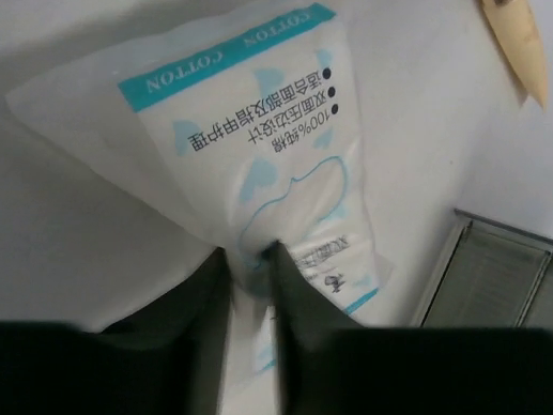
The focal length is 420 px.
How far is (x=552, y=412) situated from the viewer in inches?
1.19

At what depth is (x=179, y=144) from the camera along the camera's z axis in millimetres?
107

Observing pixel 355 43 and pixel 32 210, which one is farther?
pixel 355 43

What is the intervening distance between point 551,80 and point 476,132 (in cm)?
9.4

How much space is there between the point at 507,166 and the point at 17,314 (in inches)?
11.98

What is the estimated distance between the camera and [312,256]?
14.5 centimetres

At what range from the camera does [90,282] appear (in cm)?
14.1

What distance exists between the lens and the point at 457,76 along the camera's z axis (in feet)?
0.758

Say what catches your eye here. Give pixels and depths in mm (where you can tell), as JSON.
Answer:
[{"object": "thin tan stick", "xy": [510, 22], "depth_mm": 225}, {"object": "clear drawer box", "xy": [526, 279]}]

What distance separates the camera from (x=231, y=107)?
11.0 centimetres

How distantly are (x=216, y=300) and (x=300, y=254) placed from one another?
47 millimetres

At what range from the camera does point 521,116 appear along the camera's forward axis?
0.288m

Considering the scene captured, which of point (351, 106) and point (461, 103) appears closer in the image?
point (351, 106)

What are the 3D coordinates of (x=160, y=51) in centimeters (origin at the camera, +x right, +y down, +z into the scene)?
(-3.0, -4.0, 10.7)

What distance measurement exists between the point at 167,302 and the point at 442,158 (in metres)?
0.203

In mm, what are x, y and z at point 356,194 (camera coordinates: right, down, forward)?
(29, -5, 151)

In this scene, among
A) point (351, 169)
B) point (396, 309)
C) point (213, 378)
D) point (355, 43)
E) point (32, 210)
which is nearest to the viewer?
point (213, 378)

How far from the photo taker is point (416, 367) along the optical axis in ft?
0.106
